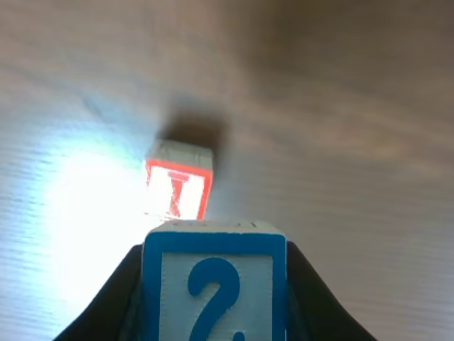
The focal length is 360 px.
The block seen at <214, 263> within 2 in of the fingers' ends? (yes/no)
Yes.
